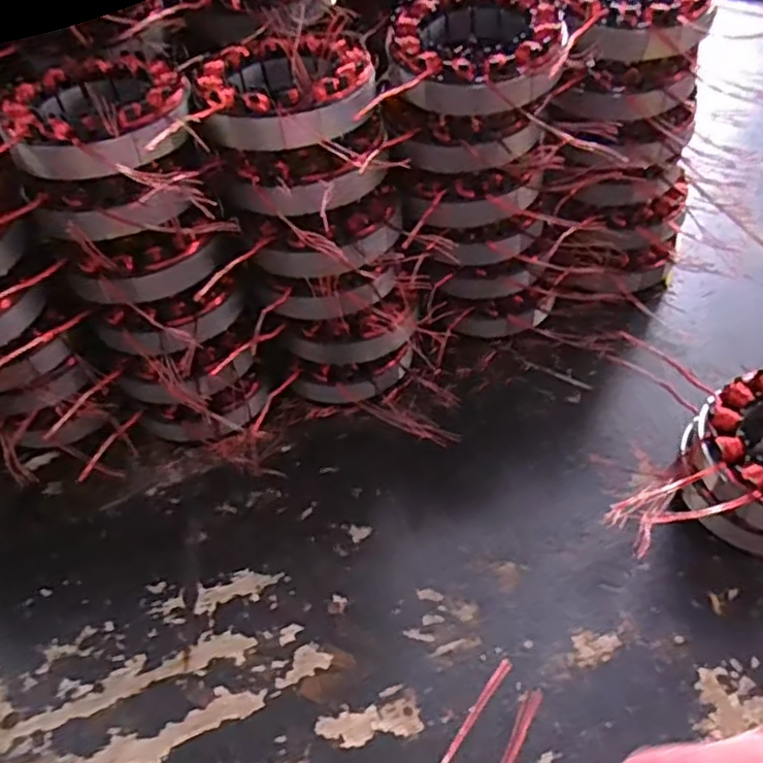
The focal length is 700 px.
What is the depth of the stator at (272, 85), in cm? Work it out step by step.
Edges: (193, 95), (375, 75)
True span ≈ 9.0 cm
Apparent span = sqrt((375 - 193)^2 + (95 - 75)^2) = 183 px
Distance from the camera = focal length * true span / apparent span = 700 * 9.0 / 183 = 34.4 cm
